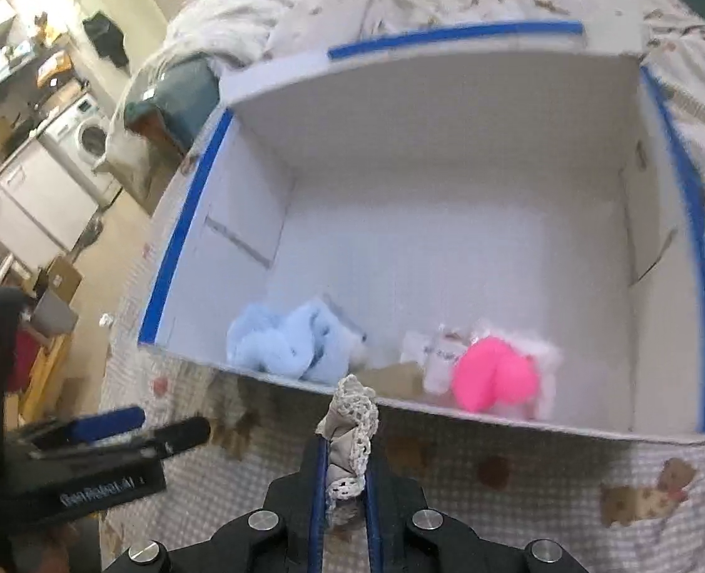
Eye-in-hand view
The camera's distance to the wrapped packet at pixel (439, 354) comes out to 0.27 m.
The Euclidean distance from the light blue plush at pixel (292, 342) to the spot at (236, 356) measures 0.04 m.
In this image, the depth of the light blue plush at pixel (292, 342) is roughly 0.24 m.
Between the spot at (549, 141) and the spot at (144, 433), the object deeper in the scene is the spot at (549, 141).
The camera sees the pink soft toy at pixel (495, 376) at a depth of 0.21 m.
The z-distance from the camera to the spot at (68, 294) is 1.80 m.
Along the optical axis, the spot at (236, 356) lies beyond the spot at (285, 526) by 0.16 m.
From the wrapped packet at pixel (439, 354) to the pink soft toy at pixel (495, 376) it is 0.06 m.
